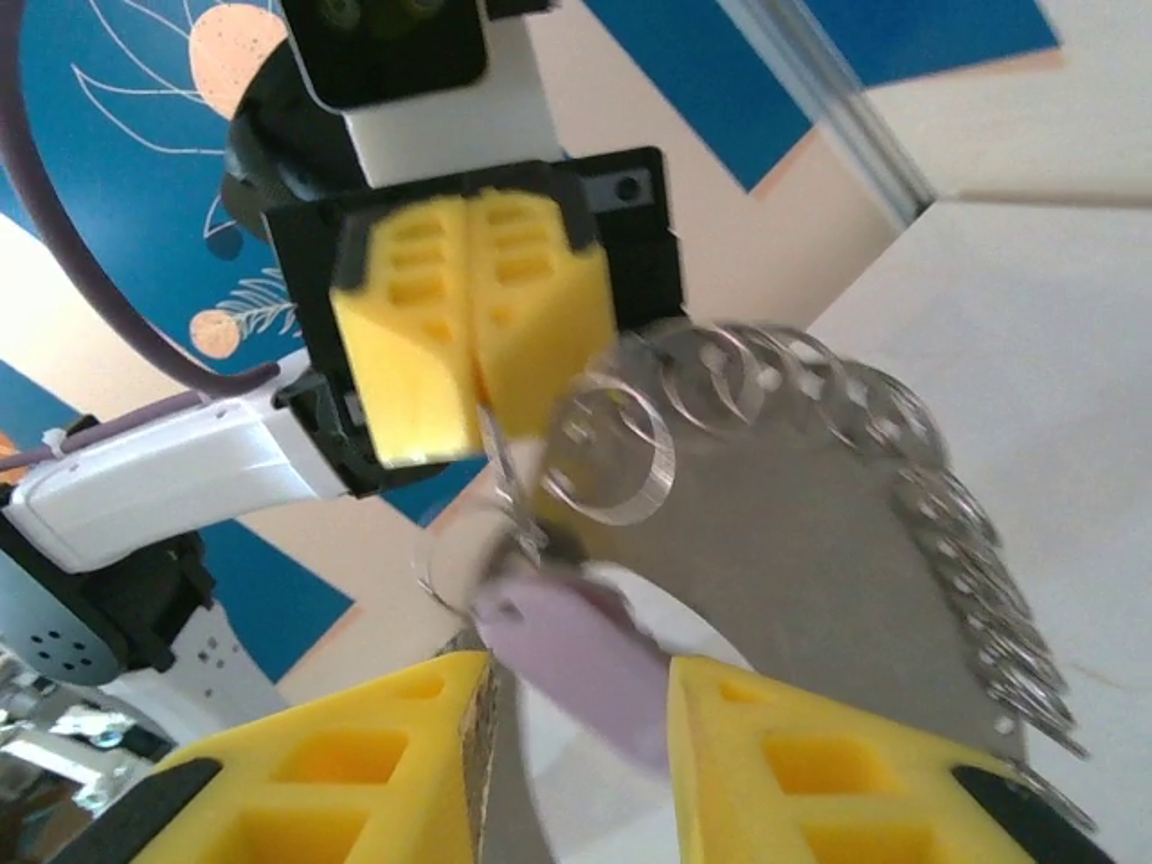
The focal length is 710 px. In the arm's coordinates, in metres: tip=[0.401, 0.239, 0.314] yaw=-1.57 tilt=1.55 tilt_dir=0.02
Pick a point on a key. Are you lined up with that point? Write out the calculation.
Key: at (562, 645)
Where the gripper would land if lowered straight down: below the picture
Error right in the picture ≈ -0.008 m
Error up in the picture ≈ 0.015 m
Picture right, in the arm's axes = (cos(yaw), sin(yaw)) = (cos(-1.57), sin(-1.57)) = (0.001, -1.000)
Picture up, in the arm's axes = (-sin(yaw), cos(yaw)) = (1.000, 0.001)
Move = error right × picture right + error up × picture up = -0.008 × (0.001, -1.000) + 0.015 × (1.000, 0.001) = (0.015, 0.008) m
Target = tip + move = (0.401, 0.239) + (0.015, 0.008) = (0.416, 0.247) m
Distance to move = √(0.015² + 0.008²) = 0.017 m
Lined up (within 0.02 m)? 0.017 < 0.02, so yes
